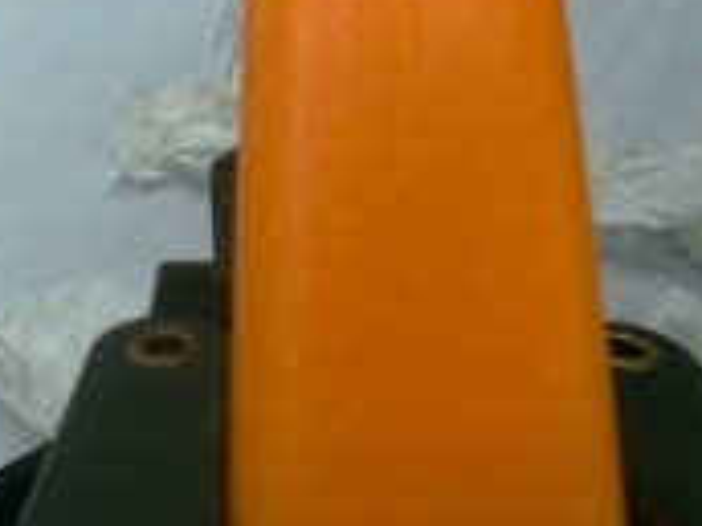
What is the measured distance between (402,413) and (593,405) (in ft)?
0.049

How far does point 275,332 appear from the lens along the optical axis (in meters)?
0.066

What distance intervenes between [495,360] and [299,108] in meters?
0.025

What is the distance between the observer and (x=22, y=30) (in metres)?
0.312

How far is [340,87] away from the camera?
0.073 metres

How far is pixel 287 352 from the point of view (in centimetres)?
6.5

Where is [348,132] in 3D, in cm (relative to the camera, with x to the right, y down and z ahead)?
(0.0, -1.0, 7.1)

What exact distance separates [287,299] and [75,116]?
23.8 centimetres

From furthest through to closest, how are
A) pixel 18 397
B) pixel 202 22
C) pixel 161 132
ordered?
pixel 202 22
pixel 161 132
pixel 18 397

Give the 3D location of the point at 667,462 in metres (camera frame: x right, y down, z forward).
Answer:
(0.025, 0.016, 0.073)

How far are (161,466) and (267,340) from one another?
0.044 feet

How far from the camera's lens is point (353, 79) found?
0.239 ft

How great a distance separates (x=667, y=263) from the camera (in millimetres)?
248

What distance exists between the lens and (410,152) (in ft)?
0.233

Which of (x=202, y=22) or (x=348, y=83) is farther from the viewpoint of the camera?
(x=202, y=22)

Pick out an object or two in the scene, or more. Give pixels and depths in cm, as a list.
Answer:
- handle (414, 320): 6.6 cm

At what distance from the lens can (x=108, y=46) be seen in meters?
0.307
